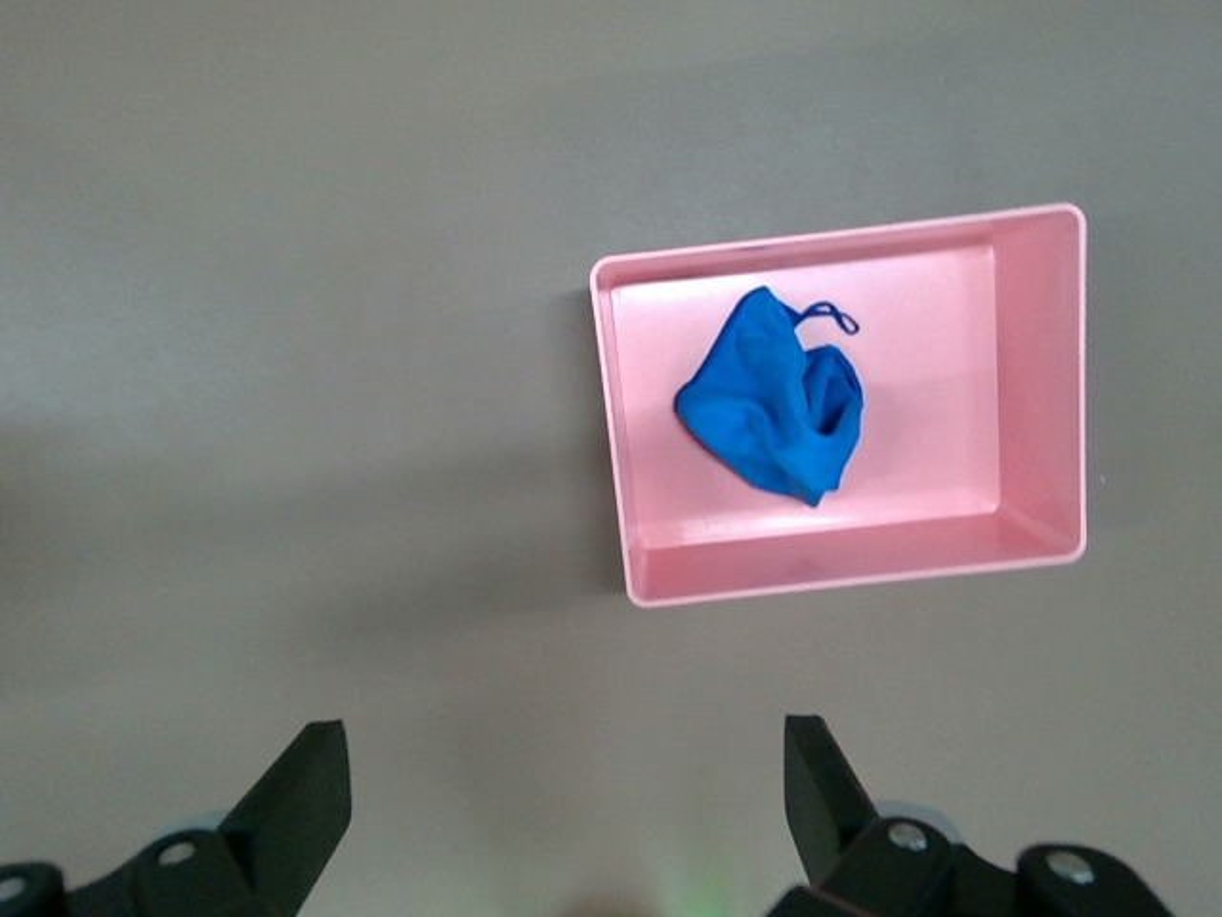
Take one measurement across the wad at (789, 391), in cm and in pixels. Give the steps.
Actual span ~ 15.1 cm
Edges: (736, 472), (842, 313)
Apparent span = sqrt((842 - 736)**2 + (472 - 313)**2) = 191 px
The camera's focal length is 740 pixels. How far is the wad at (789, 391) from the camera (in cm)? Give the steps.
Distance = focal length * actual span / apparent span = 740 * 15.1 / 191 = 58.5 cm
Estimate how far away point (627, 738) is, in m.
0.646
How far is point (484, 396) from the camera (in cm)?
59.5
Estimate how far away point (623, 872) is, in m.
0.668
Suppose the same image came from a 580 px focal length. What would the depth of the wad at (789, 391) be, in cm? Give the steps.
Distance = focal length * actual span / apparent span = 580 * 15.1 / 191 = 45.9 cm
